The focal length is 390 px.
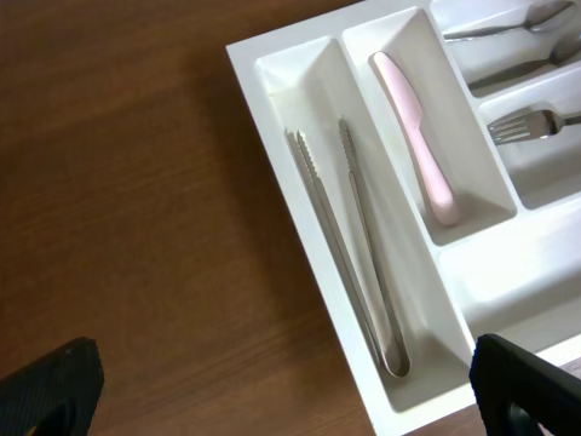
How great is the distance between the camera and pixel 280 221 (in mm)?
357

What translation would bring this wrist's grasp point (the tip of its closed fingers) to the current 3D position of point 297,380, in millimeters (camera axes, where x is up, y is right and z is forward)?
(-106, 7, 242)

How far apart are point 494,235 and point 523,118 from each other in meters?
0.131

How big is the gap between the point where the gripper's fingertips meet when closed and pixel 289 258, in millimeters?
257

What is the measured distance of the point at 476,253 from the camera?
356 mm

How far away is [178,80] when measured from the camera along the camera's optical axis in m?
0.374

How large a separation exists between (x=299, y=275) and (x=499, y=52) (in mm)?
296

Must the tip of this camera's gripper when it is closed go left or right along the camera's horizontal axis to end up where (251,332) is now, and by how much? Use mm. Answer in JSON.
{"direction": "left", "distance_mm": 33}

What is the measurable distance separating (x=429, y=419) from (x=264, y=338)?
14.3 centimetres

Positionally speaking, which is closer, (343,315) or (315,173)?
(343,315)

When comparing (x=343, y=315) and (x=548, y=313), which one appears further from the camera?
(x=548, y=313)

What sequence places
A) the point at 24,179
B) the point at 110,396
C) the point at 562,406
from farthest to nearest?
the point at 24,179, the point at 110,396, the point at 562,406

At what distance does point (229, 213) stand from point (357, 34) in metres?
0.194

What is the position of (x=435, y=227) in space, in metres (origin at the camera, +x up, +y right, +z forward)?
(-0.008, 0.131, 0.356)

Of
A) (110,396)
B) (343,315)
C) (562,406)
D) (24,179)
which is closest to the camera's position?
(562,406)

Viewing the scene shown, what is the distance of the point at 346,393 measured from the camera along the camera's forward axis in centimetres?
33.7

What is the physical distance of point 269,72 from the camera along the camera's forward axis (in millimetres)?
342

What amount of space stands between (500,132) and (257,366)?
0.310 metres

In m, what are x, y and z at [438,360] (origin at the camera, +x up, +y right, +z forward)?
(-0.119, 0.124, 0.327)

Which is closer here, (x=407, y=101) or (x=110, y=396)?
(x=110, y=396)

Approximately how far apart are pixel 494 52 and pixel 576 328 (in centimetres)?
26.5

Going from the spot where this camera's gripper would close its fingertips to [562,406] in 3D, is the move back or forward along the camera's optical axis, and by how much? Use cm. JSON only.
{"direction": "back", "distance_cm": 3.0}

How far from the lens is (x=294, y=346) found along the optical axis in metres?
0.341

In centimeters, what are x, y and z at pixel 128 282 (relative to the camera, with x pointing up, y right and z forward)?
(-5.7, -14.2, 34.4)

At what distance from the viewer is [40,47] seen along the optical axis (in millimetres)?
374

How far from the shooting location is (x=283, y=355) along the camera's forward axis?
34.0cm

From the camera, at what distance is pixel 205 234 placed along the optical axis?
35.3cm
